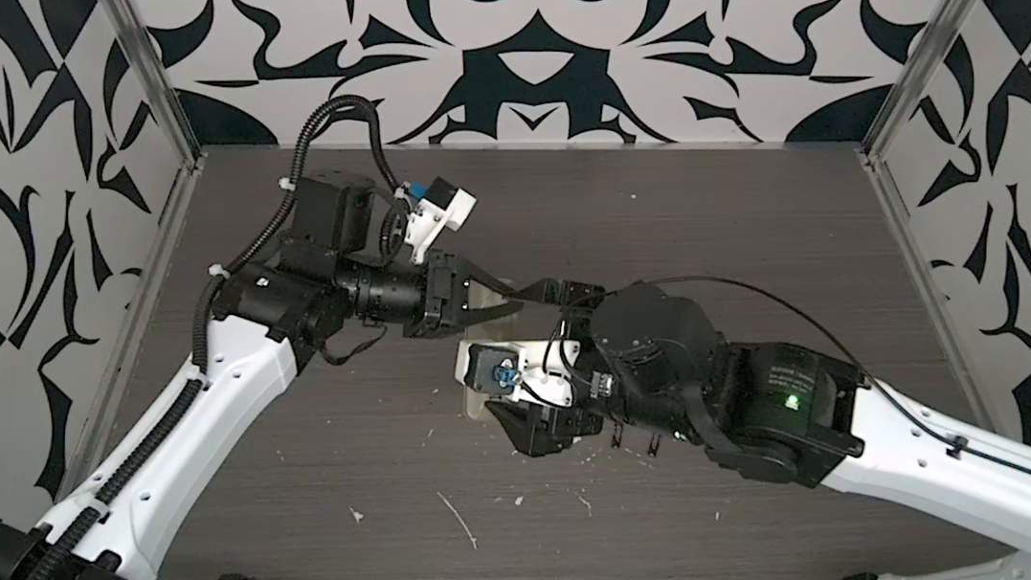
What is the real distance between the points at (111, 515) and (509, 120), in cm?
91.5
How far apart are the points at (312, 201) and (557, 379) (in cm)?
24.2
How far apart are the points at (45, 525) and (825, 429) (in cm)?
46.2
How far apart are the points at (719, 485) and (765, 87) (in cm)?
65.2
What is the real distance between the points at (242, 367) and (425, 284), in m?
0.176
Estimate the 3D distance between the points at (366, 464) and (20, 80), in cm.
61.6
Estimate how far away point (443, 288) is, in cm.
62.6
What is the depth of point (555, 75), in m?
1.172
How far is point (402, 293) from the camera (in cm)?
63.3
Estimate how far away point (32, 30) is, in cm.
88.2
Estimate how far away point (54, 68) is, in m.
0.925
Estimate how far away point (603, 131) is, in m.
1.258
